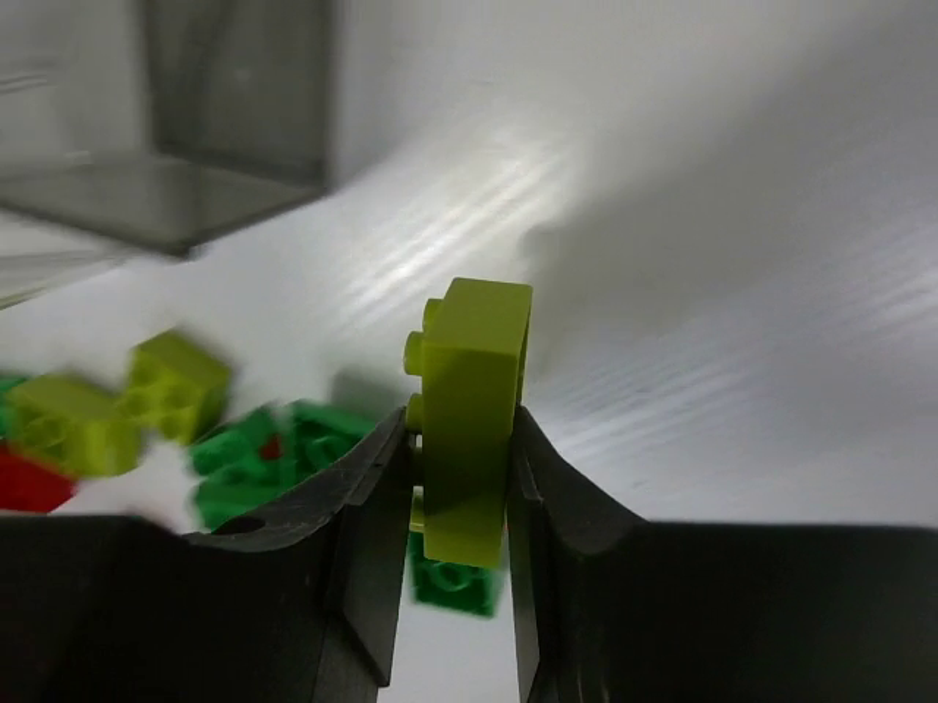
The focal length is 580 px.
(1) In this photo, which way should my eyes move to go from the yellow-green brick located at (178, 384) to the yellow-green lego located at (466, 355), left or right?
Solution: Right
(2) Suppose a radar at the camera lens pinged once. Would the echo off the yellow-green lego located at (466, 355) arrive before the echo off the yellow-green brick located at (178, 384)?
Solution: Yes
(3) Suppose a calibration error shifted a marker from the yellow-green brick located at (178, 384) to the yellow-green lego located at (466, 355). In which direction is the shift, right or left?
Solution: Right
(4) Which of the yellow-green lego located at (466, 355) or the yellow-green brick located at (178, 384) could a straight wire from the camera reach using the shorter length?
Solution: The yellow-green lego
